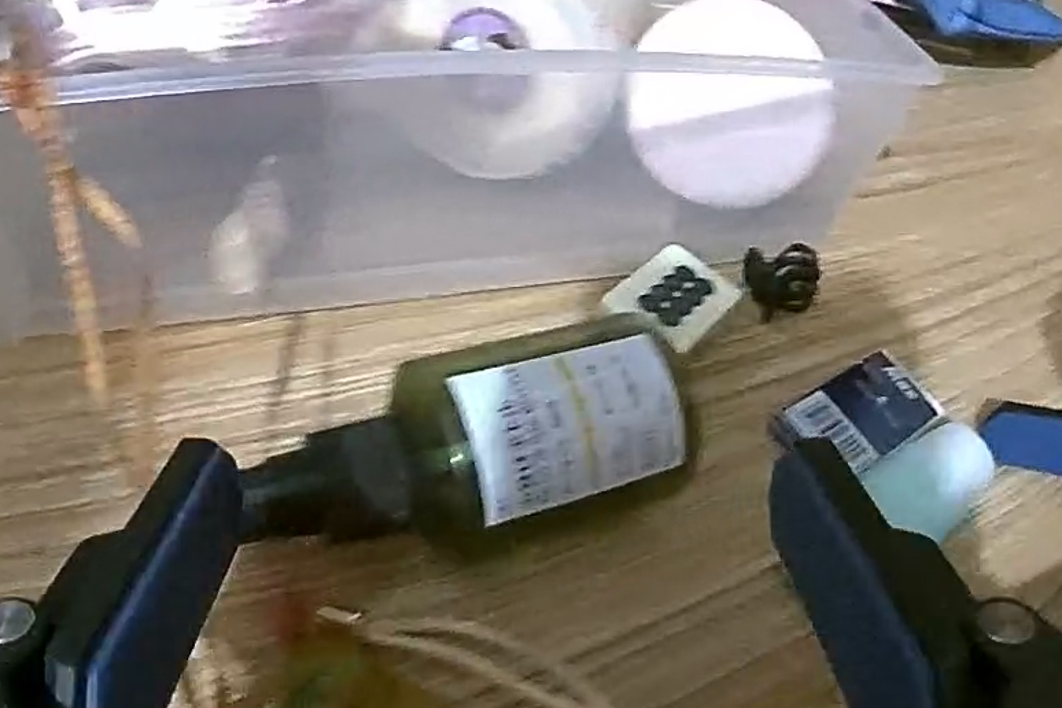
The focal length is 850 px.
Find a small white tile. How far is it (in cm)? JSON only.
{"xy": [677, 294], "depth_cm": 21.1}
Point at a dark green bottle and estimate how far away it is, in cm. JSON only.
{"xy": [509, 442], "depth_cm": 14.2}
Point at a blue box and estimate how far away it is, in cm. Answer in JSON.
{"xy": [859, 410], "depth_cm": 20.2}
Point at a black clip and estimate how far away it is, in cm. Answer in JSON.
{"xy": [786, 280], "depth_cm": 22.7}
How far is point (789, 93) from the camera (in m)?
0.198
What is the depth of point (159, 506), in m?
0.091
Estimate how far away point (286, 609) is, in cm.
14.9
